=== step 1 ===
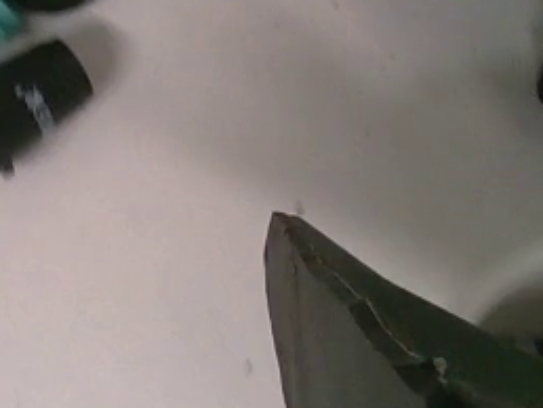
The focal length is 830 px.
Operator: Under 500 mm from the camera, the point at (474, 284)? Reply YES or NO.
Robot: YES
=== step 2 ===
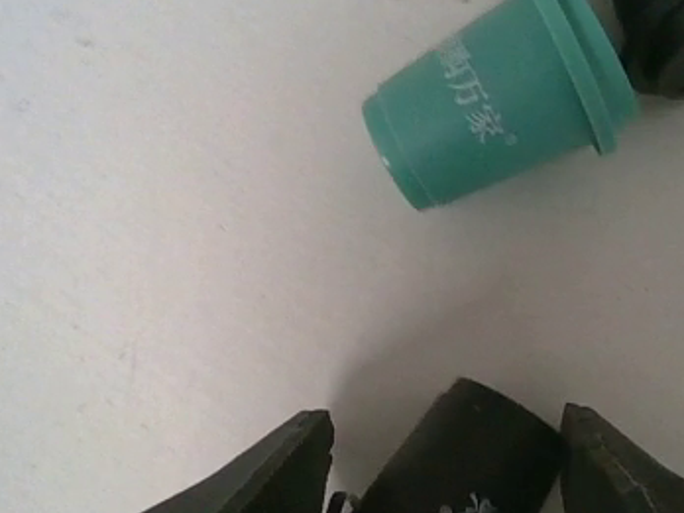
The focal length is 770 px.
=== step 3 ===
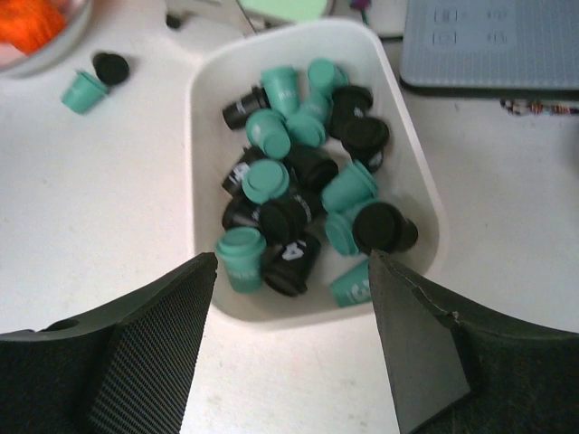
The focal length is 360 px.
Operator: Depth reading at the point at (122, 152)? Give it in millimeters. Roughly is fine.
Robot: 366 mm
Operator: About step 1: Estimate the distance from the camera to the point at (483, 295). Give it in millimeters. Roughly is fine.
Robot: 256 mm
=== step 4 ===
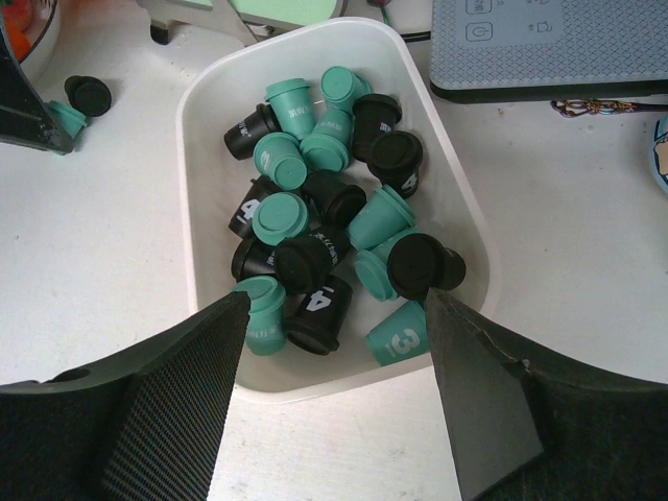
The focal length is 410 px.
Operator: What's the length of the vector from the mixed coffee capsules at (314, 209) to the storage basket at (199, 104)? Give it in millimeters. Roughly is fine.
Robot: 113 mm
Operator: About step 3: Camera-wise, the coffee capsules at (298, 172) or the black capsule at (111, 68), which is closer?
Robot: the coffee capsules
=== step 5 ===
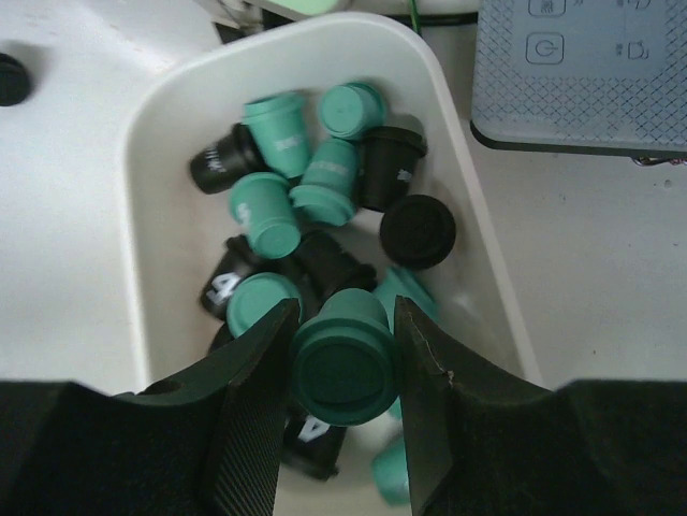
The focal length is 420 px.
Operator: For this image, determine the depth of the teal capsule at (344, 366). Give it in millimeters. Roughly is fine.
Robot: 116 mm
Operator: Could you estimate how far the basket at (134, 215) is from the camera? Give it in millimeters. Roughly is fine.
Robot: 198 mm
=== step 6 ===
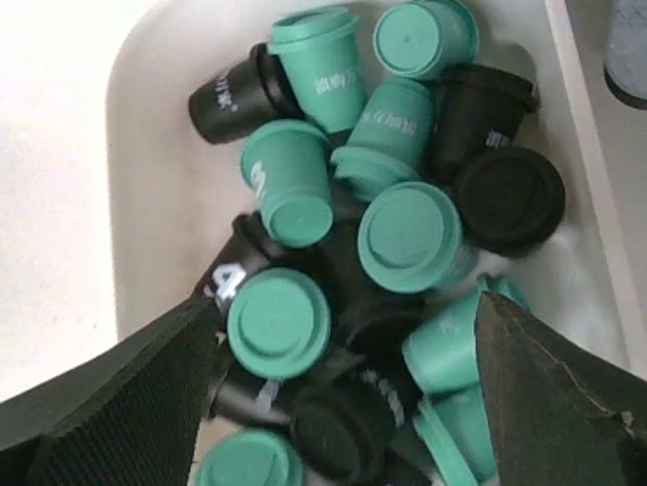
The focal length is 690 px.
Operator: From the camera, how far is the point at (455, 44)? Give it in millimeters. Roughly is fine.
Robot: 238 mm
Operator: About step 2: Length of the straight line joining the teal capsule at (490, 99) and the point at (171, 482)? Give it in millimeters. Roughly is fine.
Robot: 96 mm
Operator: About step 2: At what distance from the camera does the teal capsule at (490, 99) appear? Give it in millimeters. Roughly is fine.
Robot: 127 mm
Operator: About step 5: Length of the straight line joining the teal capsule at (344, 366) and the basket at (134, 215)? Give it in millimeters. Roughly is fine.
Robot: 139 mm
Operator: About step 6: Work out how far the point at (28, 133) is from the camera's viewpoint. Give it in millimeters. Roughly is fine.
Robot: 329 mm
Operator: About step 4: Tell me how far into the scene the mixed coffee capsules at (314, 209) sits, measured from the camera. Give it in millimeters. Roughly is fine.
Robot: 279 mm
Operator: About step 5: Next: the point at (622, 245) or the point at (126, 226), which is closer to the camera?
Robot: the point at (126, 226)
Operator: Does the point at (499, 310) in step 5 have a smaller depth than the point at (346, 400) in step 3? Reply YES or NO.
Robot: YES
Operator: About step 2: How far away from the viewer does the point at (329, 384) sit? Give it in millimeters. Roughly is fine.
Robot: 152 mm
